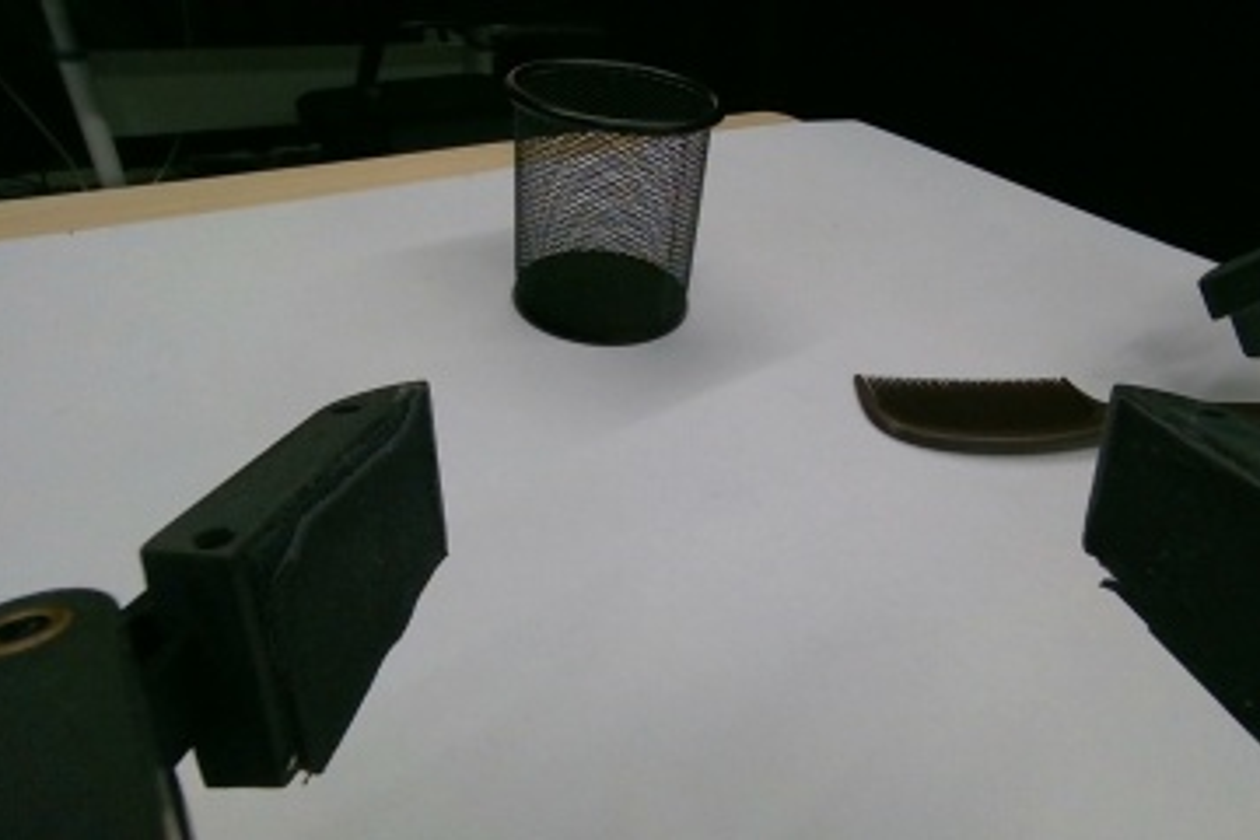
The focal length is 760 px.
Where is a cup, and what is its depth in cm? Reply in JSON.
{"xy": [586, 225], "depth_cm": 30.5}
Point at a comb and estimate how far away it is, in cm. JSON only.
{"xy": [960, 414], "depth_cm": 32.7}
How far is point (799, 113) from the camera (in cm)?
156.7
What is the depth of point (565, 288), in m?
0.323
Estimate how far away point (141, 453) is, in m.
0.244
